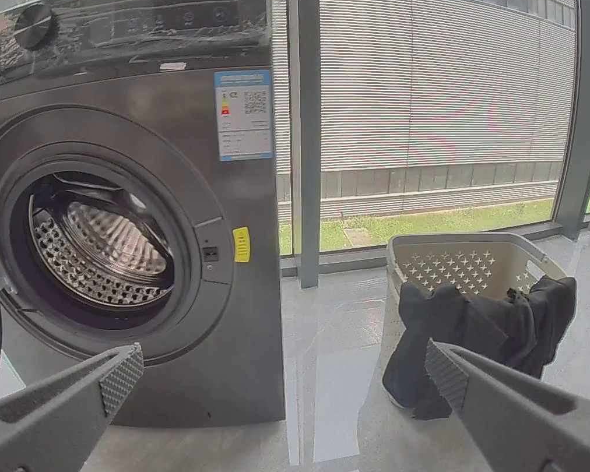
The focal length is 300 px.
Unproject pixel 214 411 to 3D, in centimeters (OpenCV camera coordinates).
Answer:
(-16.2, 37.1, 58.4)

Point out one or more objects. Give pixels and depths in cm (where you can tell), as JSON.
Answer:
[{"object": "drum", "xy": [105, 244]}, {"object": "black garment", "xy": [475, 331], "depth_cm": 47.4}]

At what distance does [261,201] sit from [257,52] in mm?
187

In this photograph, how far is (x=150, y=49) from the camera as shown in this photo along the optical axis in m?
0.278

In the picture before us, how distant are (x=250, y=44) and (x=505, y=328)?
599 millimetres

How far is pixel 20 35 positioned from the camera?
232mm

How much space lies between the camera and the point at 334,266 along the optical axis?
1.196 metres

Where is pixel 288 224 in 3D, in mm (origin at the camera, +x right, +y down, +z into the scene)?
(-23, -43, 1150)

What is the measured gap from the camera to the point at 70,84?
0.278m

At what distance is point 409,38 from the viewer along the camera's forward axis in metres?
0.902

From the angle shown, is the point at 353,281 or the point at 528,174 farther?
the point at 528,174

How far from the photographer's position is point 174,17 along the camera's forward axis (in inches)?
10.56

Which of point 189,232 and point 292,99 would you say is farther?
point 292,99

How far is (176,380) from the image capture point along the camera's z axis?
1.717ft

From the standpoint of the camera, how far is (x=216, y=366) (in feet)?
1.706

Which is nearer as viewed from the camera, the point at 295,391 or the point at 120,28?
the point at 120,28

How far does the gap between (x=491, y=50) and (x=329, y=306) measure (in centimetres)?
119.8

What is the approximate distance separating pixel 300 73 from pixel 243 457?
966 millimetres
